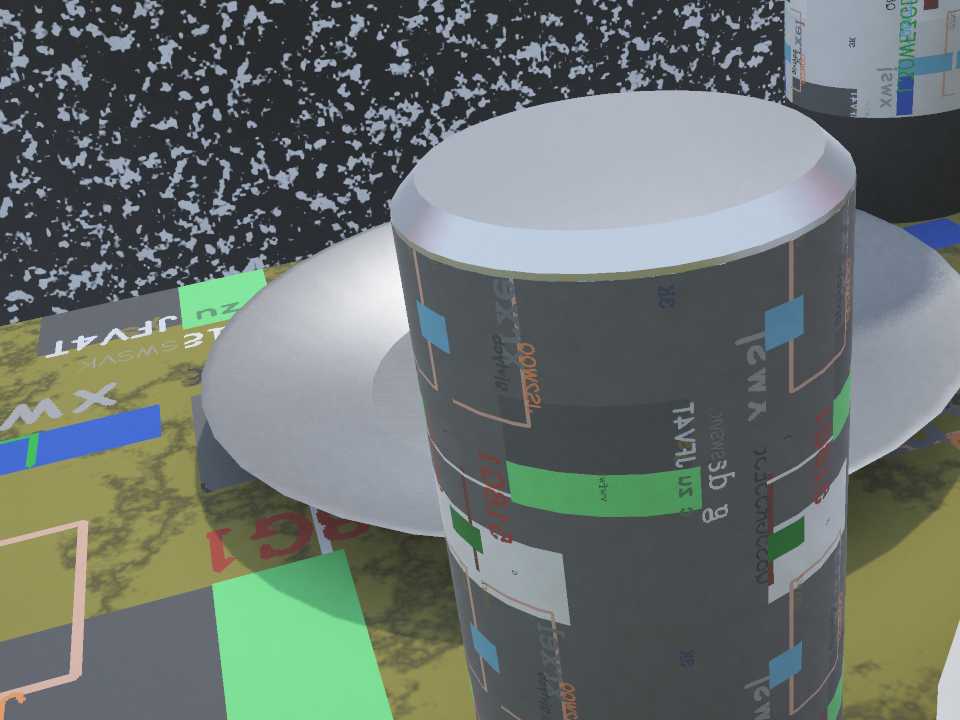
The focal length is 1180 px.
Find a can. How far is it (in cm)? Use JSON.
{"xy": [639, 402], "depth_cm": 15.0}
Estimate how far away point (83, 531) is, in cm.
32.0
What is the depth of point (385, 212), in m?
0.77
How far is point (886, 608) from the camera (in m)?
0.25
